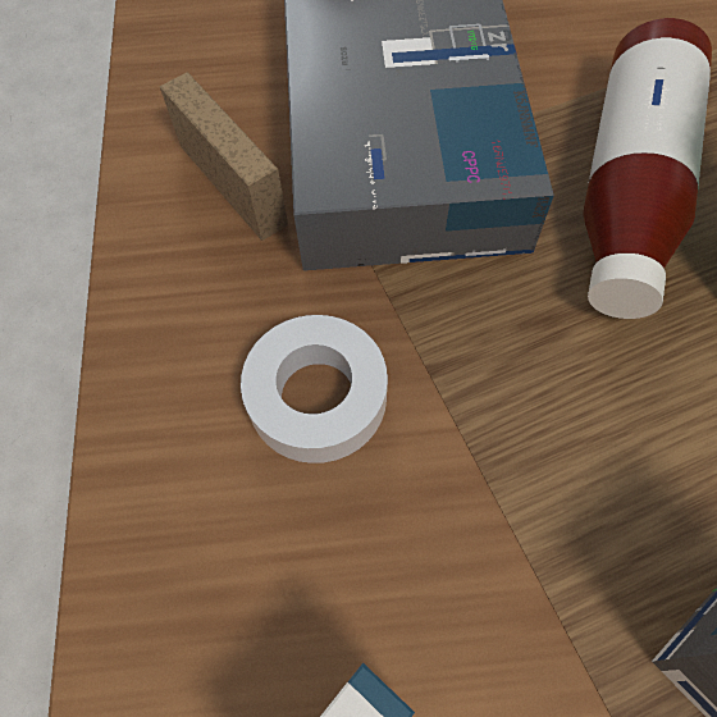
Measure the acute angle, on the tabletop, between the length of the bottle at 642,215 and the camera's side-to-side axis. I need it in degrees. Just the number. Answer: 73
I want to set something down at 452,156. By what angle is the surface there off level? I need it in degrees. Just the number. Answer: 0
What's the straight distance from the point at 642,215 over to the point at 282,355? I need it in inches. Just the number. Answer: 6.4
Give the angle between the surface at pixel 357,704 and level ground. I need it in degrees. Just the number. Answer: 0
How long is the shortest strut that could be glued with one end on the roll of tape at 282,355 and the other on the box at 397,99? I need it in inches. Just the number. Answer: 1.4
